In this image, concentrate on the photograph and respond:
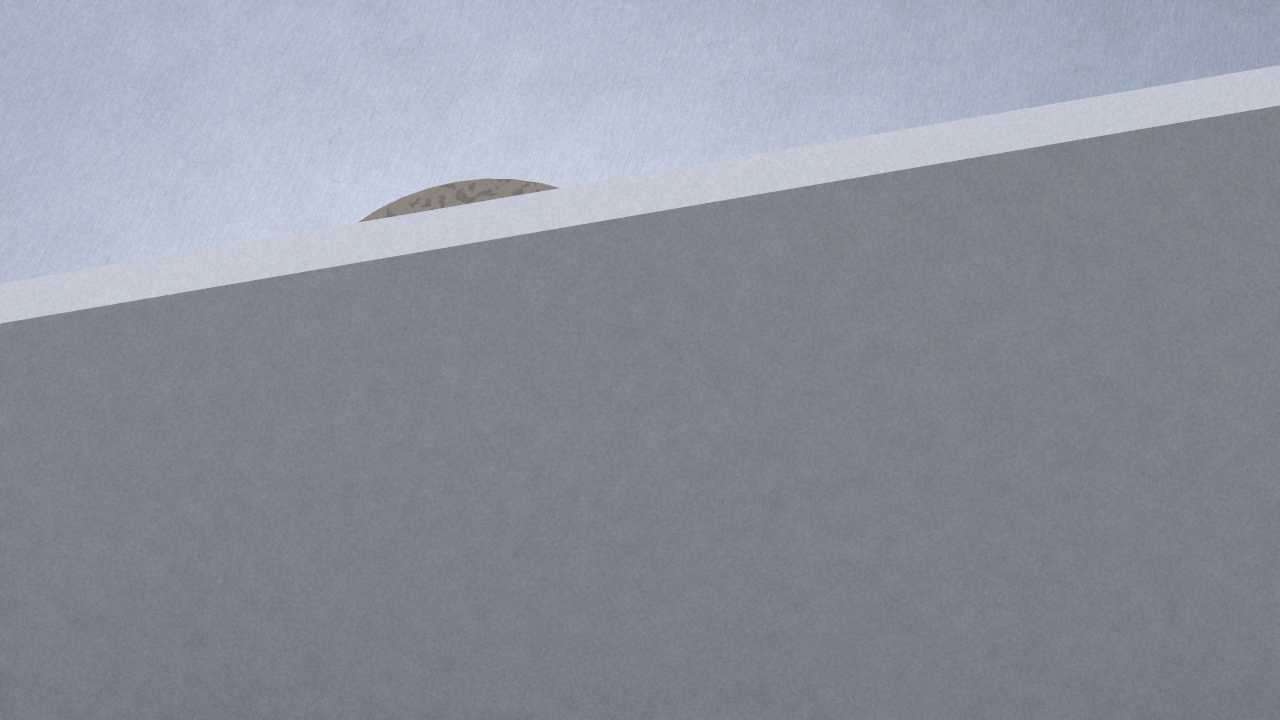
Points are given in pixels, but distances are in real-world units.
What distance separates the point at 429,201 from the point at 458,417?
0.250 ft

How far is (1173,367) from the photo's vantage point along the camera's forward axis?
1.509ft

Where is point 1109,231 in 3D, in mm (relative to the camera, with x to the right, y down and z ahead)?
(73, -20, 437)

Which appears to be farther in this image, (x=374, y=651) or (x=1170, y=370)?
(x=374, y=651)

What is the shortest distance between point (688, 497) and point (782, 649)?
45 millimetres

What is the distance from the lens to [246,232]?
2039 mm

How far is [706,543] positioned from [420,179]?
5.224 feet

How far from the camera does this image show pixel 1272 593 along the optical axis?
503mm

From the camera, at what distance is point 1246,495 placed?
1.588 ft

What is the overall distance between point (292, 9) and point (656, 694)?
176.5 cm

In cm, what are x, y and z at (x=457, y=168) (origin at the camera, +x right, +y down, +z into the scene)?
(-13.3, -13.9, 205.6)

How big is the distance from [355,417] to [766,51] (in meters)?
1.674

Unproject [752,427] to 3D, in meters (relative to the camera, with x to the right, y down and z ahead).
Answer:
(0.018, 0.011, 0.460)

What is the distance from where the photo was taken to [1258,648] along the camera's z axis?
1.687ft

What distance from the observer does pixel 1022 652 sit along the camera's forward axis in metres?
0.508

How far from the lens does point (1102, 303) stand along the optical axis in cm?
44.8

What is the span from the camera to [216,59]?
2186 mm

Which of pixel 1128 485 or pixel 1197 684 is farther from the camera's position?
pixel 1197 684

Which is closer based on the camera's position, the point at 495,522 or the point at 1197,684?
the point at 495,522

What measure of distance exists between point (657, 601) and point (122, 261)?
1.596 metres

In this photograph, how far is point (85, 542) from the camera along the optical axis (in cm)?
46.4
